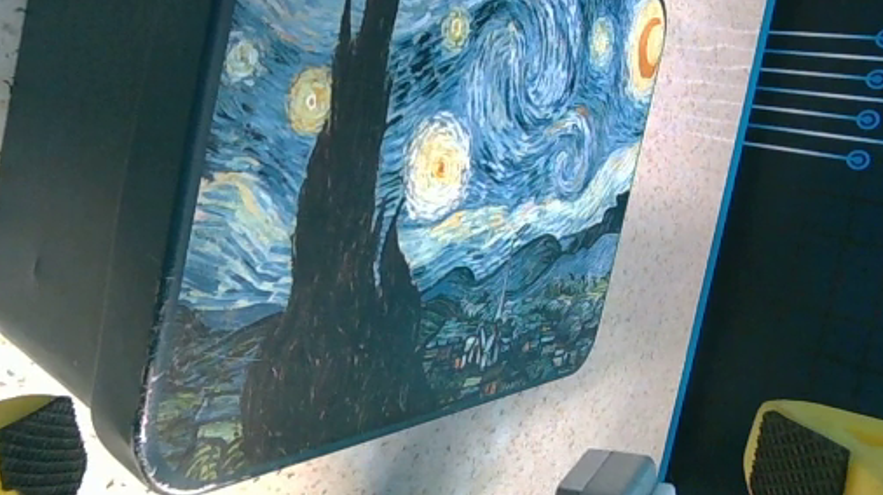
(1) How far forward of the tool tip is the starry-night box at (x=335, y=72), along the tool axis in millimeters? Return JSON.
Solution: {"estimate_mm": 45}
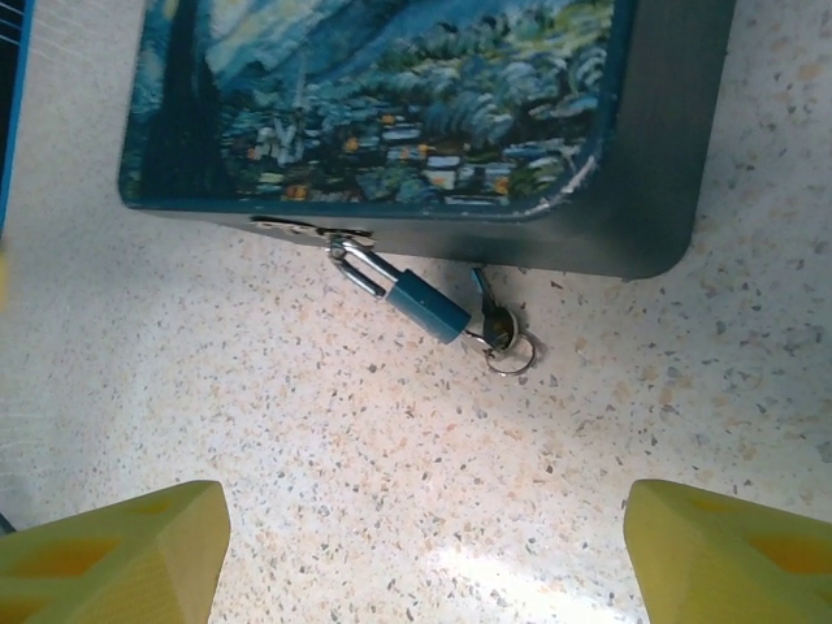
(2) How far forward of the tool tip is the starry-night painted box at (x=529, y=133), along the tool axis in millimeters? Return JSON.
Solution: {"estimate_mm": 16}
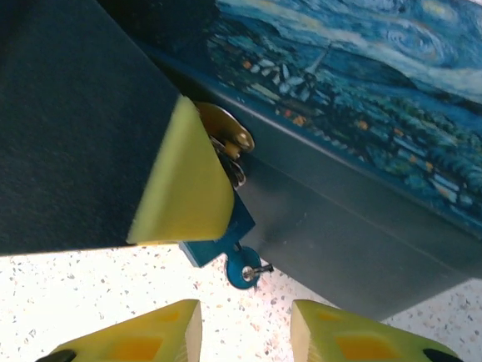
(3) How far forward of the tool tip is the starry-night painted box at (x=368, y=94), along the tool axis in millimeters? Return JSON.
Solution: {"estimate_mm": 23}
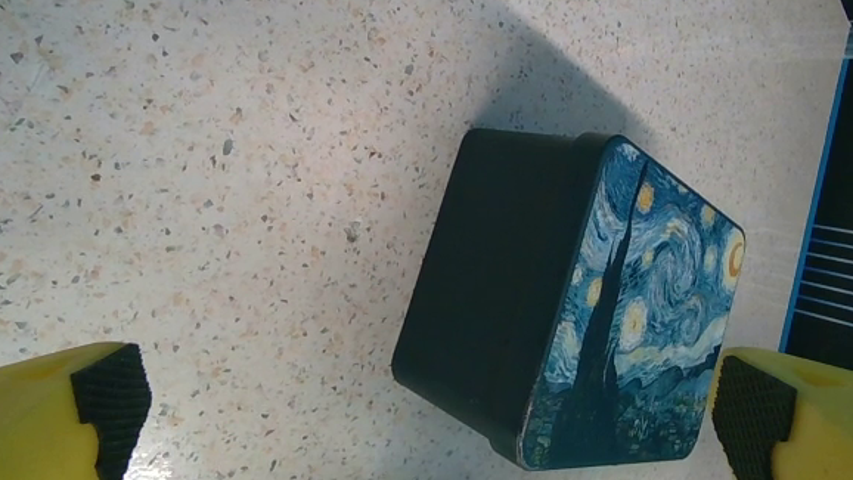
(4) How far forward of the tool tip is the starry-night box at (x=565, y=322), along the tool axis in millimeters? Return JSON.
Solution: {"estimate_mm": 94}
